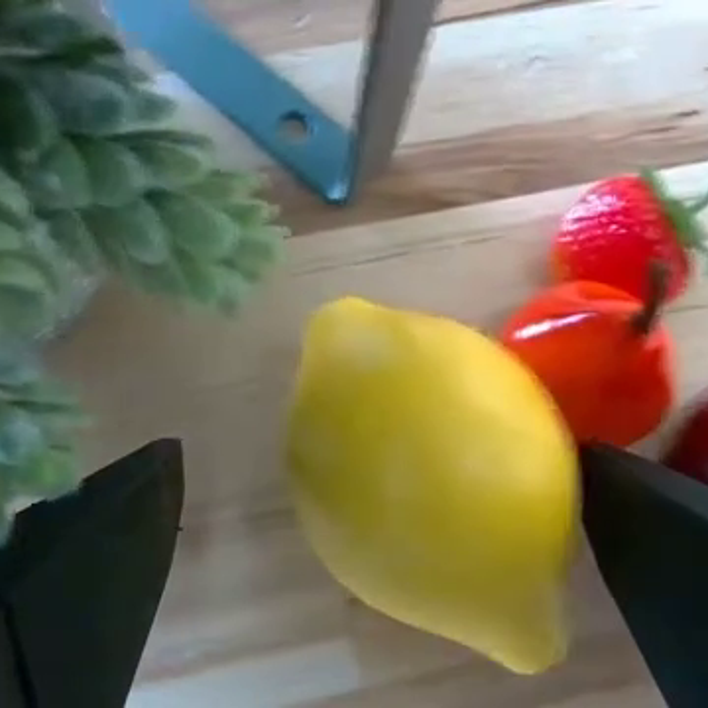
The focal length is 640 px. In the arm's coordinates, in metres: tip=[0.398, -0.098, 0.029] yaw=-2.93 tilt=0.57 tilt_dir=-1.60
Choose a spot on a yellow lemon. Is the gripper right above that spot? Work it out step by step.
Yellow lemon: at (429, 445)
Spot straight below the gripper: (377, 471)
Error right in the image ≈ 0.004 m
Error up in the image ≈ 0.003 m
Image right, in the arm's axes = (cos(yaw), sin(yaw)) = (cos(-2.93), sin(-2.93)) = (-0.978, -0.210)
Image up, in the arm's axes = (-sin(yaw), cos(yaw)) = (0.210, -0.978)
Move = error right × image right + error up × image up = 0.004 × (-0.978, -0.210) + 0.003 × (0.210, -0.978) = (-0.003, -0.004) m
Goal = tip + move = (0.398, -0.098) + (-0.003, -0.004) = (0.395, -0.102) m
Length of the move = √((-0.003)² + (-0.004)²) = 0.005 m
Lined up (within 0.02 m)? 0.005 < 0.02, so yes
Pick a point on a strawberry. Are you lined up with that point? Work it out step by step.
Strawberry: at (632, 227)
Spot straight below the gripper: (377, 471)
Error right in the image ≈ 0.050 m
Error up in the image ≈ 0.046 m
Image right, in the arm's axes = (cos(yaw), sin(yaw)) = (cos(-2.93), sin(-2.93)) = (-0.978, -0.210)
Image up, in the arm's axes = (-sin(yaw), cos(yaw)) = (0.210, -0.978)
Move = error right × image right + error up × image up = 0.050 × (-0.978, -0.210) + 0.046 × (0.210, -0.978) = (-0.039, -0.055) m
Goal = tip + move = (0.398, -0.098) + (-0.039, -0.055) = (0.359, -0.153) m
Length of the move = √((-0.039)² + (-0.055)²) = 0.067 m
Lined up (within 0.02 m)? 0.067 ≥ 0.02, so no
